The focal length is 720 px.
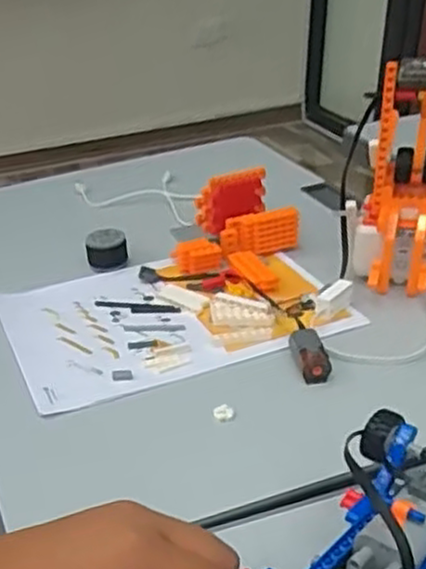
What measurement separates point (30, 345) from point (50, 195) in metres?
0.395

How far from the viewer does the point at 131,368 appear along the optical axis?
59.9cm

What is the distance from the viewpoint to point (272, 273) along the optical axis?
2.314 feet

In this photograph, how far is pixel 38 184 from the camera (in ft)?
3.358

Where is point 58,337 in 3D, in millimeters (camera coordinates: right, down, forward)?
(-142, 48, 653)

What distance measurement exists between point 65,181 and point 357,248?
0.479m

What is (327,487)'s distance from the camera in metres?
0.463

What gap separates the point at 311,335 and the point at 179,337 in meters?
0.115

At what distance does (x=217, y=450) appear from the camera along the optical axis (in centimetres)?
59.6

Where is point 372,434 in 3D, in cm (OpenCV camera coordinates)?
(8.7, 8.2, 39.9)

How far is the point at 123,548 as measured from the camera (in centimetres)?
27.9

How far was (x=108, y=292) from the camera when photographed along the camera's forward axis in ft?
2.405

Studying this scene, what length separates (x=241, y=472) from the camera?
0.594 m

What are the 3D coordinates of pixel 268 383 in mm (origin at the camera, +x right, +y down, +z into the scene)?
(45, 80, 582)

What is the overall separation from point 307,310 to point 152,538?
1.315 ft

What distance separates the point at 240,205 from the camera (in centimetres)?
80.1

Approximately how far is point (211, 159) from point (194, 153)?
27 millimetres

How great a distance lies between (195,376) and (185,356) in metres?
0.023
